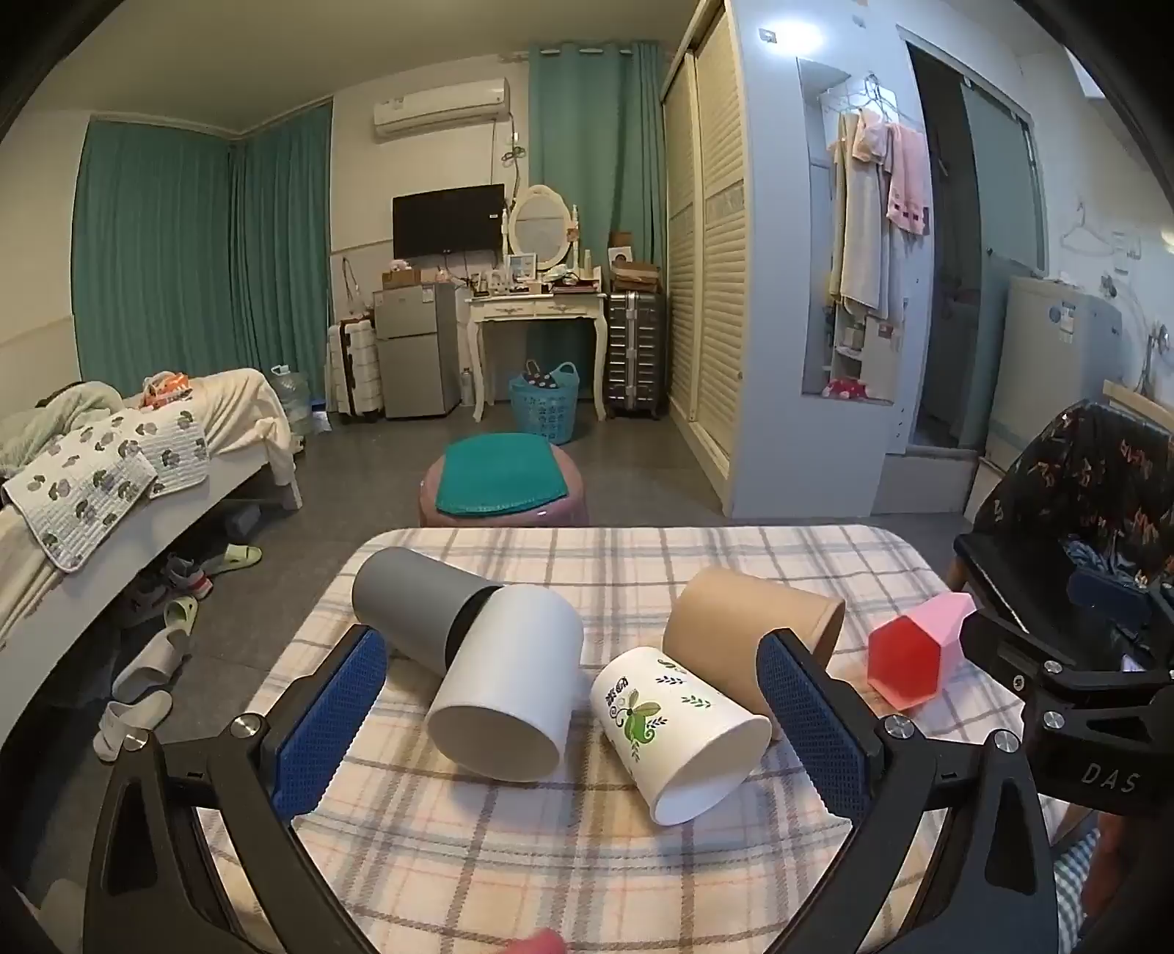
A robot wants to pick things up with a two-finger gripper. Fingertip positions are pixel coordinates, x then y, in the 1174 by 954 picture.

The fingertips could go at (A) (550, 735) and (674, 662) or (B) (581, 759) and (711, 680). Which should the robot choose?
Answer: B

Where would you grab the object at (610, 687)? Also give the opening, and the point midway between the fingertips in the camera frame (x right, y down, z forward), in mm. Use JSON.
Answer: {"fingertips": [[591, 771], [728, 691]], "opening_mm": 88, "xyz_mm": [48, 114, 203]}

